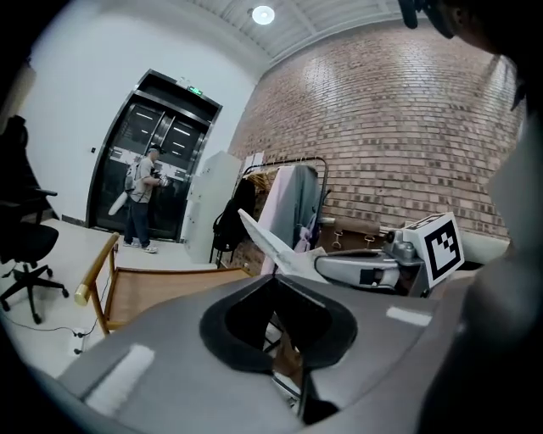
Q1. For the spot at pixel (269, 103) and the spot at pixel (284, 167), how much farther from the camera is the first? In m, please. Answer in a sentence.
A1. The spot at pixel (269, 103) is farther from the camera than the spot at pixel (284, 167) by 1.2 m.

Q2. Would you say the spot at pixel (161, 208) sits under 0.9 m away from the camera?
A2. no

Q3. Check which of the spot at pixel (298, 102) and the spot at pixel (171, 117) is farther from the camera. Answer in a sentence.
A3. Of the two, the spot at pixel (298, 102) and the spot at pixel (171, 117), the farther is the spot at pixel (171, 117).

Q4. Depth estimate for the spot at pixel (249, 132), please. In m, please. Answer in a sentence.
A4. From the lens, the spot at pixel (249, 132) is about 2.2 m away.

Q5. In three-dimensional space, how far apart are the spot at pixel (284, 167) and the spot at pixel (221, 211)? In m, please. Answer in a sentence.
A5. The direct distance between the spot at pixel (284, 167) and the spot at pixel (221, 211) works out to 1.5 m.

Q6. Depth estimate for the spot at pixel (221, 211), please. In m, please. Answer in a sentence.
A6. The z-distance from the camera to the spot at pixel (221, 211) is 2.0 m.

